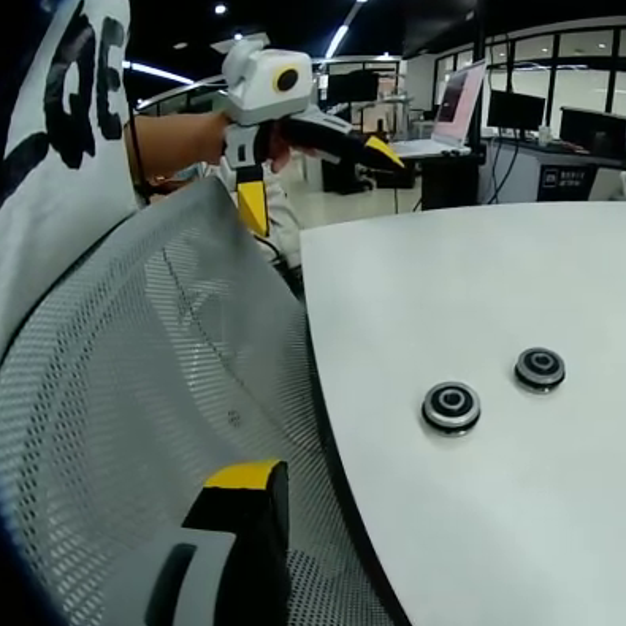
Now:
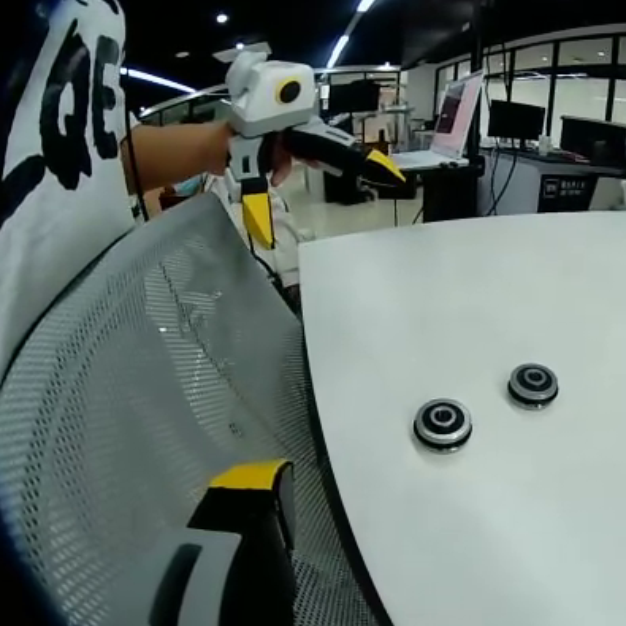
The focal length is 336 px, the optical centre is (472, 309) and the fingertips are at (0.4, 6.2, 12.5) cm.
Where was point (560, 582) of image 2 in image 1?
[568, 569]
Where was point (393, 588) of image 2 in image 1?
[400, 574]
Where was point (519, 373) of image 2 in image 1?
[526, 357]
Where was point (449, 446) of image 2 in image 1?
[457, 429]
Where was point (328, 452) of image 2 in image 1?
[334, 436]
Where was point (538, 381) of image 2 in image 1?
[545, 365]
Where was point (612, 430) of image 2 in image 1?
[617, 416]
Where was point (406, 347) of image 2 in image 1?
[411, 332]
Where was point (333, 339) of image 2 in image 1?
[336, 325]
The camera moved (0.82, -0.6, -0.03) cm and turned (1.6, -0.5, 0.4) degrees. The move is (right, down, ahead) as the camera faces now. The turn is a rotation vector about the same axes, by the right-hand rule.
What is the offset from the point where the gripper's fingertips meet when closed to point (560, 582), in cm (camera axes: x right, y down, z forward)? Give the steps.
Same point in image 1: (568, 569)
Lens distortion: too large to triangulate
Depth by eye ≈ 14.8 cm
Right of the camera ≈ 5.3 cm
Down from the camera ≈ 16.6 cm
Offset = (right, down, depth) − fingertips = (5.3, 16.6, 14.8) − (0.4, 6.2, 12.5) = (4.9, 10.4, 2.3) cm
Between the fingers? no
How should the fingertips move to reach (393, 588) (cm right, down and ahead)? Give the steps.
Same point in image 1: (400, 574)
Lens distortion: too large to triangulate
Depth by eye ≈ 14.1 cm
Right of the camera ≈ -4.6 cm
Down from the camera ≈ 16.3 cm
Offset = (right, down, depth) − fingertips = (-4.6, 16.3, 14.1) − (0.4, 6.2, 12.5) = (-5.0, 10.1, 1.6) cm
Between the fingers? no
